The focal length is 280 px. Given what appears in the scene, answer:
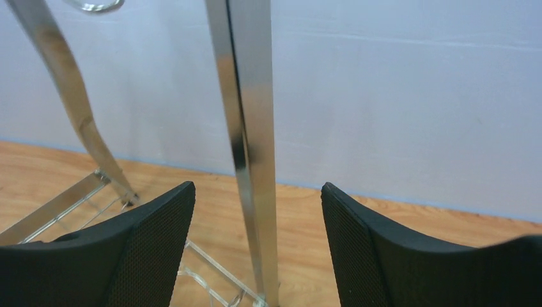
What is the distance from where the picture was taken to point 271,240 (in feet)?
0.64

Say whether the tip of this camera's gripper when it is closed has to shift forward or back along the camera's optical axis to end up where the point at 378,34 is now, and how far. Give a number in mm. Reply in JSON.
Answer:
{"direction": "forward", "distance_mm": 104}

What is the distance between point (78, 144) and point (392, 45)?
0.51m

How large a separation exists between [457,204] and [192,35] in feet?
1.35

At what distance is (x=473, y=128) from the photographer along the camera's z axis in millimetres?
299

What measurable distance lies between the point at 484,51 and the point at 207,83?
0.28 m

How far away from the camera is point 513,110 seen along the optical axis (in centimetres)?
27.5

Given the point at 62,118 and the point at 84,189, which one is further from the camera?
the point at 62,118

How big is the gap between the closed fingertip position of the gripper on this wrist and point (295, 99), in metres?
0.20

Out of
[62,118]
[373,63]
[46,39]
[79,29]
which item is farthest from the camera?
[62,118]

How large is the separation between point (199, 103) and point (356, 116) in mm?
198

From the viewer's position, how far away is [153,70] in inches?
13.32

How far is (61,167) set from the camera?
463 mm

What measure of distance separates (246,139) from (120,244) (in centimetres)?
6.7

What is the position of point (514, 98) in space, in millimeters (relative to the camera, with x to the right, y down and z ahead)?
(241, -52, 266)

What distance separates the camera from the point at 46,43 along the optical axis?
21.4cm

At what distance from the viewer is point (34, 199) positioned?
41.8 cm

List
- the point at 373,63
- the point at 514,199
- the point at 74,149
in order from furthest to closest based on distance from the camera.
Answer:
the point at 74,149 → the point at 514,199 → the point at 373,63

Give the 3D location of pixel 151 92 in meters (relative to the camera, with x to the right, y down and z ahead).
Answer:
(-0.155, -0.079, 0.364)

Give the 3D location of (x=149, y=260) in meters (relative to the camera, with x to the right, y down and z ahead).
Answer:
(-0.041, 0.037, 0.094)

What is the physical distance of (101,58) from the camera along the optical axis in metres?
0.34

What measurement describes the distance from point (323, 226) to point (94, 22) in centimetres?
37.6

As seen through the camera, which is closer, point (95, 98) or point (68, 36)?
point (68, 36)

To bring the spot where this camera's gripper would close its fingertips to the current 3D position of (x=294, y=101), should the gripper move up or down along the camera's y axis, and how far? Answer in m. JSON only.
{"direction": "up", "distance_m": 0.079}

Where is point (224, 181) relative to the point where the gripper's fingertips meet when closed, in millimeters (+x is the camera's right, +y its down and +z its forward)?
(-63, 28, 286)

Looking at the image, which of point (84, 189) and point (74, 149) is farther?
point (74, 149)

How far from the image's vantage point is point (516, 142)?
299 millimetres
